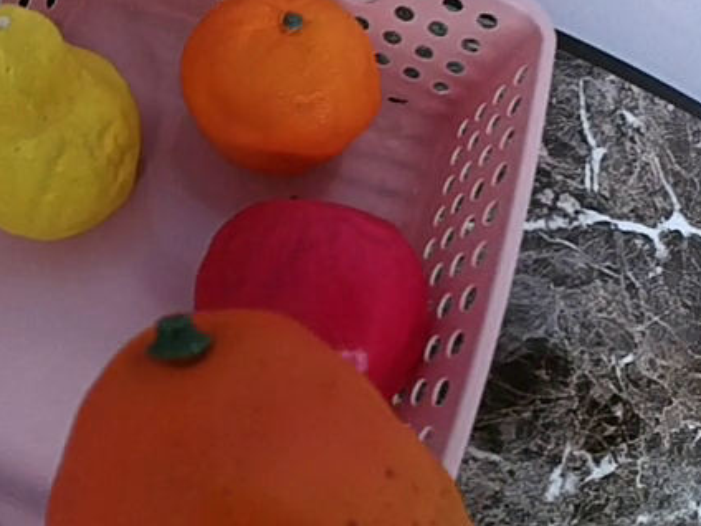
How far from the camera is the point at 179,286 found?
21.3cm

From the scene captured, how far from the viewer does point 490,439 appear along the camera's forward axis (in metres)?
0.23

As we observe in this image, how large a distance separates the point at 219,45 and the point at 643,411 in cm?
25.8

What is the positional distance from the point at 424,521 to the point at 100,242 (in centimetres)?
18.7

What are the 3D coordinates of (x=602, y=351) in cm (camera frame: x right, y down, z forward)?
(12.5, 4.3, 26.0)

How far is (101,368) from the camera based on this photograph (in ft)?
0.65

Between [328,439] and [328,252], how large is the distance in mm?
102

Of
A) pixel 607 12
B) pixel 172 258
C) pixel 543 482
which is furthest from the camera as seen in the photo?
pixel 607 12

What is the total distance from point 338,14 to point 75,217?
117mm

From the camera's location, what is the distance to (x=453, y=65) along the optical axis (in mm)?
232

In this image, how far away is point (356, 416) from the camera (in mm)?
68

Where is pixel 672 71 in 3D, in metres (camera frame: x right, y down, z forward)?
(0.225, -0.132, 0.337)

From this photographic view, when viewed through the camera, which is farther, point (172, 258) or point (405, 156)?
point (405, 156)

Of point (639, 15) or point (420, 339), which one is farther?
point (639, 15)

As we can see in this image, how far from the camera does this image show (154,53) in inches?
9.31

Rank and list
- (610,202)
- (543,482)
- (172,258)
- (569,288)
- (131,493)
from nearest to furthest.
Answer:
(131,493) < (172,258) < (543,482) < (569,288) < (610,202)

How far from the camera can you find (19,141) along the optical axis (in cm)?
15.4

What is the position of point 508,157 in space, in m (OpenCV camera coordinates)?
(0.052, -0.035, 0.181)

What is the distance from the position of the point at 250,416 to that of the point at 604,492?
24.3 cm

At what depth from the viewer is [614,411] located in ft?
0.83

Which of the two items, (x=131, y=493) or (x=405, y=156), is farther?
(x=405, y=156)

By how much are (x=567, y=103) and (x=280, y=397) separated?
283 millimetres

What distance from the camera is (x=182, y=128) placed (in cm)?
23.0
